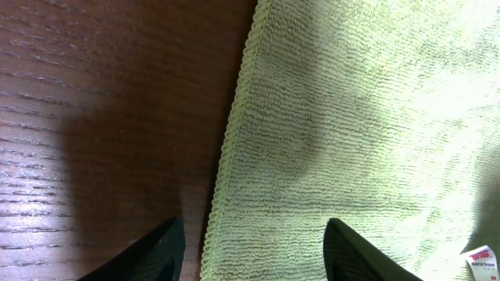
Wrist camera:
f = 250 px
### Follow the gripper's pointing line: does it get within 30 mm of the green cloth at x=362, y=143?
Nope

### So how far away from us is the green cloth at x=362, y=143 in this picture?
Around 136 mm

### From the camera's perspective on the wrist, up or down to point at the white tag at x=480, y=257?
Down

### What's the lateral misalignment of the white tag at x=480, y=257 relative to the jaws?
Right: 195 mm

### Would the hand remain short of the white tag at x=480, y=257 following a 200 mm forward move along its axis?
Nope

